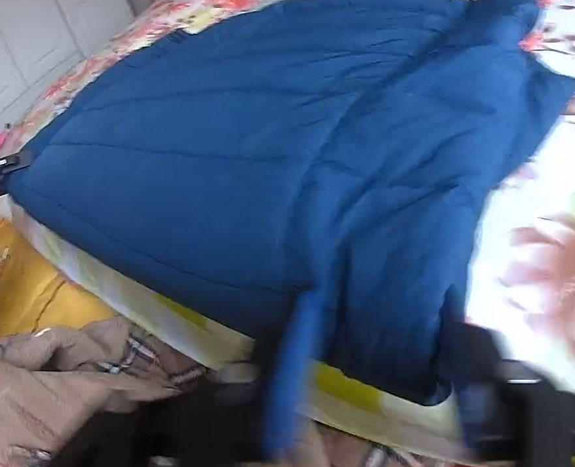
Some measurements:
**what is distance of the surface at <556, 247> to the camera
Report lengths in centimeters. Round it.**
15 centimeters or so.

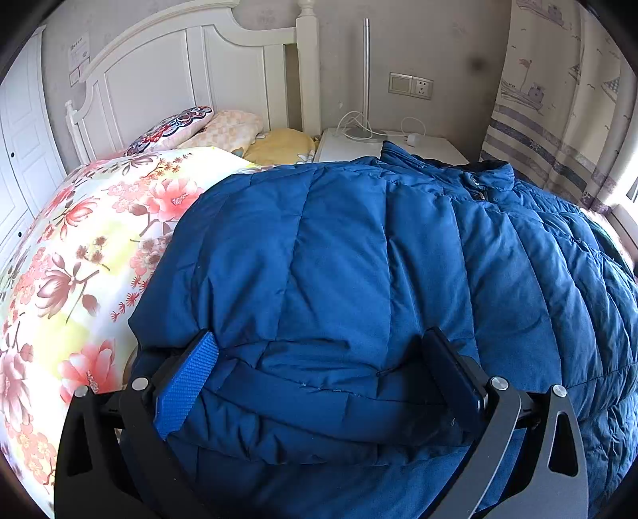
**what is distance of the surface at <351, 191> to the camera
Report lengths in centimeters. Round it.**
15 centimeters or so.

